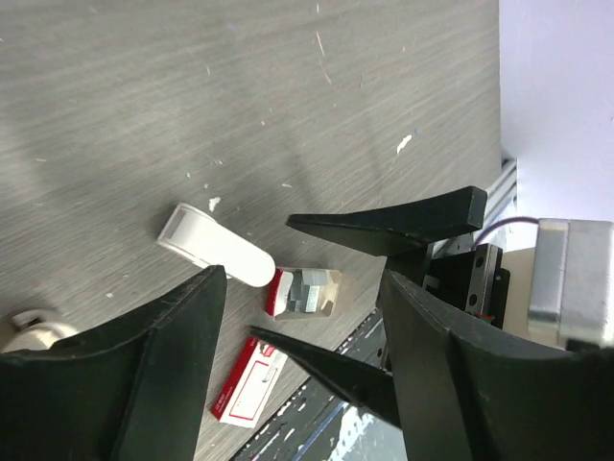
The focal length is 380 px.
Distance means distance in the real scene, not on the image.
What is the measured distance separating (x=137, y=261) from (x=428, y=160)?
13.61 inches

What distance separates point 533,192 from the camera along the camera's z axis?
0.673 metres

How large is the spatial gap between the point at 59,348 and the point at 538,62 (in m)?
0.679

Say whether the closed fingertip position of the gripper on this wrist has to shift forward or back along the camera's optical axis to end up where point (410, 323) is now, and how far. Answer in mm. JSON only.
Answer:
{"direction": "back", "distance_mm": 42}

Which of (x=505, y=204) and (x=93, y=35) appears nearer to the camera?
(x=93, y=35)

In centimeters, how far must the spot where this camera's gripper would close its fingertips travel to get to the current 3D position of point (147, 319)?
7.0

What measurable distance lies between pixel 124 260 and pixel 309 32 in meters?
0.210

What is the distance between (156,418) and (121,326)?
22mm

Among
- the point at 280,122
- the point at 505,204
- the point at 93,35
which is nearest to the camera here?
the point at 93,35

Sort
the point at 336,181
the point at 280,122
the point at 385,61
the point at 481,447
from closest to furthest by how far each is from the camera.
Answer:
the point at 481,447
the point at 280,122
the point at 336,181
the point at 385,61

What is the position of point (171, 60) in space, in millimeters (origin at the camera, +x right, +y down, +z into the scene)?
(-78, -98, 214)

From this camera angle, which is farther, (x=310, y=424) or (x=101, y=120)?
(x=310, y=424)

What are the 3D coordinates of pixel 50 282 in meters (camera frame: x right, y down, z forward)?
(-0.130, 0.026, 0.189)

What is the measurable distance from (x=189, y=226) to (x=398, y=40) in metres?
0.286

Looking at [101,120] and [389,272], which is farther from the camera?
[101,120]

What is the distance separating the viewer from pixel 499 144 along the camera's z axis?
0.597 meters

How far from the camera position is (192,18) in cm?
21.8

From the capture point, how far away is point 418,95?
40.5cm

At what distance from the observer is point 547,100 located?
57.4 centimetres

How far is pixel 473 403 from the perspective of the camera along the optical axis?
6.8 centimetres

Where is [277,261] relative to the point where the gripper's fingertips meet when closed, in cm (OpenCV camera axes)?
(-2.1, 0.7, 14.8)

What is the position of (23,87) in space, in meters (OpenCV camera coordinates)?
(-0.129, -0.065, 0.169)

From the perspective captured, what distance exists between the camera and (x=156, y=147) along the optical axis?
21.6 cm

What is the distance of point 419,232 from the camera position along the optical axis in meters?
0.204

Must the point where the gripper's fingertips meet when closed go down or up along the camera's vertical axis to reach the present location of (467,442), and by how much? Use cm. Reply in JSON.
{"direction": "down", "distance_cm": 2.4}

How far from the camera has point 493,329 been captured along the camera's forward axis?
3.42 inches

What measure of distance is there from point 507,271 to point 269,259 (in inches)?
5.14
